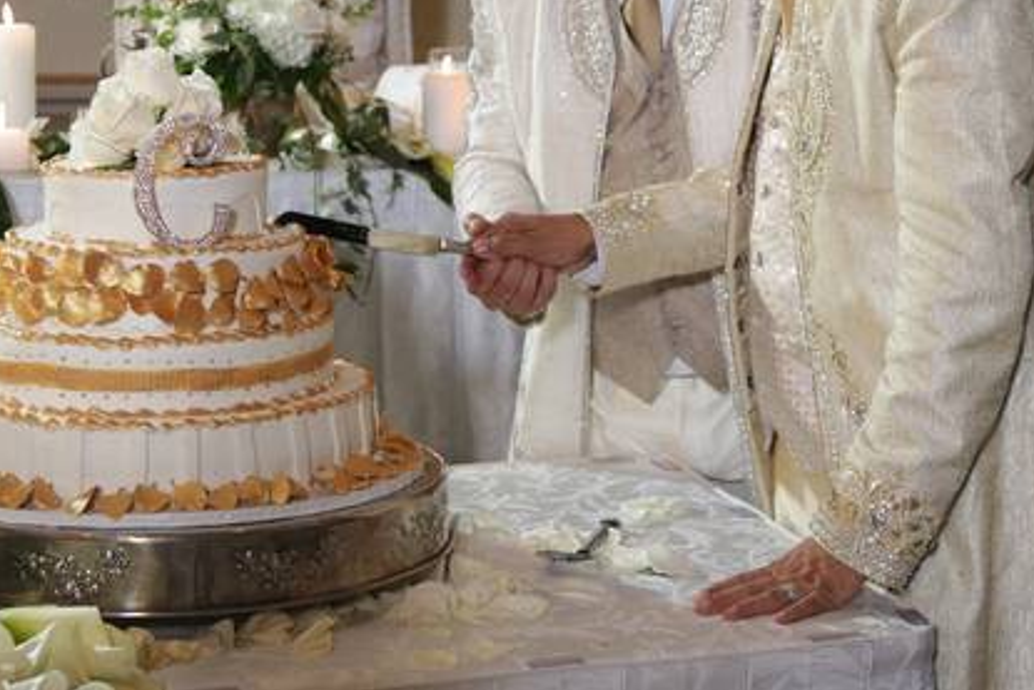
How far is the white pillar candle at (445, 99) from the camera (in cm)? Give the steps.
Edge pixels: (445, 53), (445, 158)
Actual size ≈ 21.8 cm
Size in the image = 158 − 53 = 105 px
Focal length ≈ 2300 px
Depth = focal length × actual size / size in the image = 2300 × 21.8 / 105 = 477.5 cm
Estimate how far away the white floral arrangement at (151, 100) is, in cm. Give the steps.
Edge pixels: (66, 139), (240, 139)
Actual size ≈ 27.9 cm
Size in the image = 240 − 66 = 174 px
Depth = focal length × actual size / size in the image = 2300 × 27.9 / 174 = 368.8 cm
